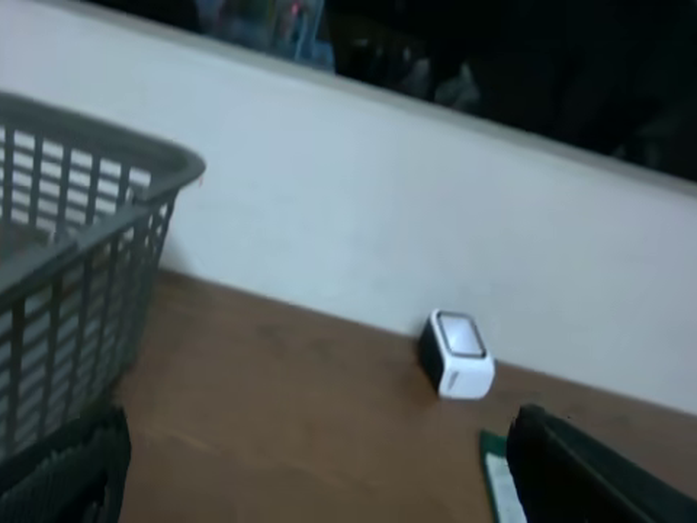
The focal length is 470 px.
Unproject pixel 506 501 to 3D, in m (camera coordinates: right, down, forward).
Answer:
(0.181, 0.279, 0.556)

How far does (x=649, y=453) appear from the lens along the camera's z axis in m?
0.75

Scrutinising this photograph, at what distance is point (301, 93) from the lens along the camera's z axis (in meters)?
0.69

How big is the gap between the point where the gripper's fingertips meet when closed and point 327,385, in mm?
583

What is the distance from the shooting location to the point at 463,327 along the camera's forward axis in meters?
0.76

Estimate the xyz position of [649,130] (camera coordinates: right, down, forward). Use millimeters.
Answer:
(438, -192, 715)

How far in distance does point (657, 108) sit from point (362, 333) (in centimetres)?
55.3

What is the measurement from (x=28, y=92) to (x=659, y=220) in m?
0.99

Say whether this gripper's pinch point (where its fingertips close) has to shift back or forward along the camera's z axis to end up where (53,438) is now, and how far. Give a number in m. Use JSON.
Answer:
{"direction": "back", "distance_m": 0.022}

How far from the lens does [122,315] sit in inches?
17.22

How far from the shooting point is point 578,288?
2.656 ft

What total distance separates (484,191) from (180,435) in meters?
0.55

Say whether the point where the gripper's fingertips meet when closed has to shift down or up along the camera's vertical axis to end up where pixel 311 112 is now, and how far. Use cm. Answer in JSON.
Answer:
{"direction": "up", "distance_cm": 25.4}

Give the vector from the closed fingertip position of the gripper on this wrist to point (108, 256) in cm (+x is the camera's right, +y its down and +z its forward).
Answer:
(-18.2, -3.8, 26.4)

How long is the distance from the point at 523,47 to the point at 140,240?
578 millimetres

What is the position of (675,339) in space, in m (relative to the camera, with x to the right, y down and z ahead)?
(0.563, 0.134, 0.848)

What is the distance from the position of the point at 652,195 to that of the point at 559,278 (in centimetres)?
18.0

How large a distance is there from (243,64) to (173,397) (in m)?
0.47

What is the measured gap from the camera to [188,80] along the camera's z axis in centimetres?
68.0

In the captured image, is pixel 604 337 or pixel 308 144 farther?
pixel 604 337

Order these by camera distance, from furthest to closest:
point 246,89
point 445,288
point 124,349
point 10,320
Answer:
point 445,288 > point 246,89 > point 124,349 > point 10,320

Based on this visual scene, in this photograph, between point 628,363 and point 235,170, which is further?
point 628,363

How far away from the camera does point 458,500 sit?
21.73 inches

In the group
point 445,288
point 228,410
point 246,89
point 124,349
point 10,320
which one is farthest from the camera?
point 445,288

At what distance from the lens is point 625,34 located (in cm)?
66.6

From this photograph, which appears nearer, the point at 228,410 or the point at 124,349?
the point at 124,349

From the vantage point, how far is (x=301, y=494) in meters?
0.49
